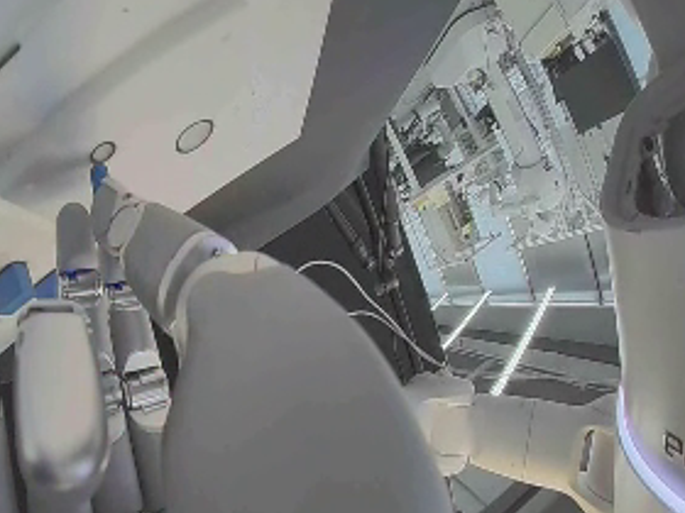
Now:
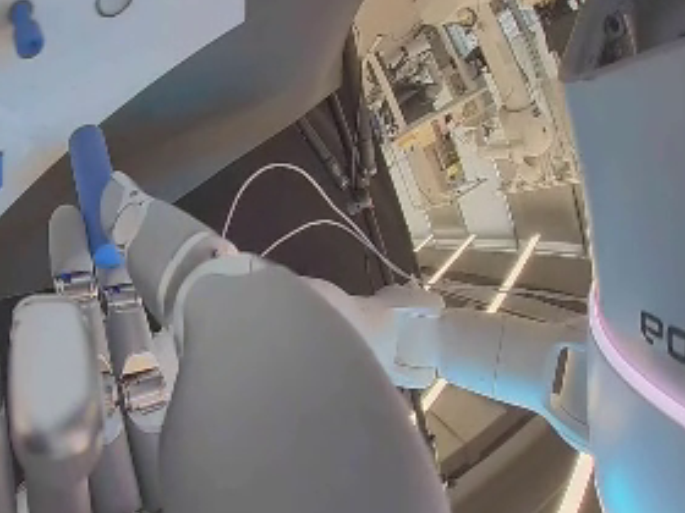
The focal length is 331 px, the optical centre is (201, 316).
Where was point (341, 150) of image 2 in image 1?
[367, 230]
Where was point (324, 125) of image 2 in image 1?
[350, 207]
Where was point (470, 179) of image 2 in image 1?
[484, 236]
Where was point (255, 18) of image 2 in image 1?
[307, 131]
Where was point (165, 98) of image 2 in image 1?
[216, 208]
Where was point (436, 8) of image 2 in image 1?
[447, 71]
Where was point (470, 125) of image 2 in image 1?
[483, 183]
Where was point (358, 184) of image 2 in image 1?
[385, 265]
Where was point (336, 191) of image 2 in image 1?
[363, 274]
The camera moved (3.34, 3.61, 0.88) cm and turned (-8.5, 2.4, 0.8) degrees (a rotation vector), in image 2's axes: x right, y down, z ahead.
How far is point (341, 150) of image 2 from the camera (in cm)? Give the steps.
Match in image 1: (367, 230)
Lens distortion: too large to triangulate
Depth ~ 64.2 cm
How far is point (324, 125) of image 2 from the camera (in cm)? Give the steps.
Match in image 1: (350, 207)
Lens distortion: too large to triangulate
Depth ~ 63.6 cm
